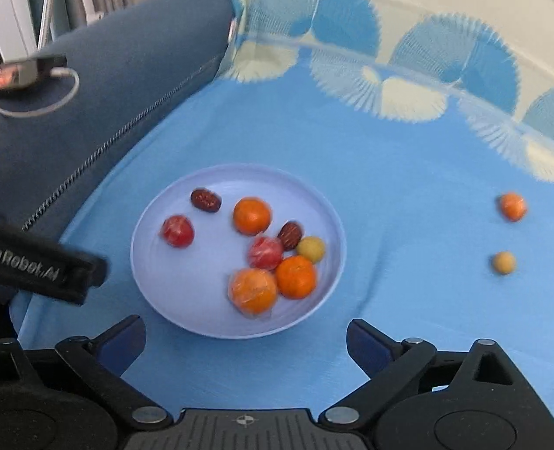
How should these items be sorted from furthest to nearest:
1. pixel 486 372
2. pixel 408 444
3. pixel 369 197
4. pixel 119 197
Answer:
1. pixel 369 197
2. pixel 119 197
3. pixel 486 372
4. pixel 408 444

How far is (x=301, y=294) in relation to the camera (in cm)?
27.0

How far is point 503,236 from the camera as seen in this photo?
1.133 feet

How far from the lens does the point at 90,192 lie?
33.3 centimetres

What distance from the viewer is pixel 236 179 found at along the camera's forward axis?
1.178 ft

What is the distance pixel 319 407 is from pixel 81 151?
0.357 metres

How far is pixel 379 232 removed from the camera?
13.48 inches

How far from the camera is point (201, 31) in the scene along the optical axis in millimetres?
490

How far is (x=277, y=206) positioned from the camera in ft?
1.130

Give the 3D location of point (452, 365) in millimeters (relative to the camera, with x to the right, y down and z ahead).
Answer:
(52, 39, 79)

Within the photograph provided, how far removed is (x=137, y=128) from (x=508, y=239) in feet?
1.676

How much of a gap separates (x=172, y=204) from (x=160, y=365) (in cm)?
16.8

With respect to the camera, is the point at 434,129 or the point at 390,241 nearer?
the point at 390,241

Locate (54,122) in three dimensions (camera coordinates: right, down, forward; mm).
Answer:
(-229, -113, 272)

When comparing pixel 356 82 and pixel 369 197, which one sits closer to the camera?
pixel 369 197

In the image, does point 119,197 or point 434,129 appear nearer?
point 119,197

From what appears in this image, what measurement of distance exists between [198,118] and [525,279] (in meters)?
0.494

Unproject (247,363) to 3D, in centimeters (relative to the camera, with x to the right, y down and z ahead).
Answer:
(-2.2, 11.1, 24.4)

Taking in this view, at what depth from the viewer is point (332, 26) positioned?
54.2 cm

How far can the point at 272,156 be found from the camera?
417 millimetres

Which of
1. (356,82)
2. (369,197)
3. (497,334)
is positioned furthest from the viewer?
(356,82)

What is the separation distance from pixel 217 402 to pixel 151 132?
0.342 m

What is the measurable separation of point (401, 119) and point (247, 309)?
16.05 inches
